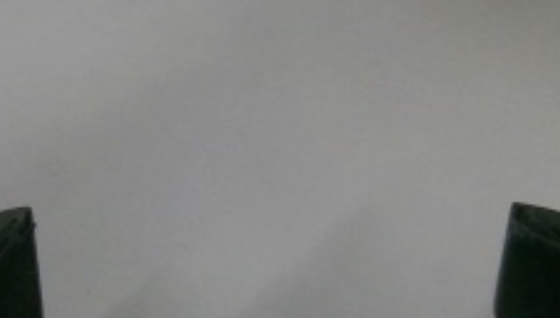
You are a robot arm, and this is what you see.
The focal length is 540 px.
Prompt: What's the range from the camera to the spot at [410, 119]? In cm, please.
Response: 16.8 centimetres

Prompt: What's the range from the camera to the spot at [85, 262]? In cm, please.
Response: 12.6 centimetres

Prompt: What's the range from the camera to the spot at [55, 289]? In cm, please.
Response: 12.0 centimetres

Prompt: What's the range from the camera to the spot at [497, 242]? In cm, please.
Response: 14.6 centimetres

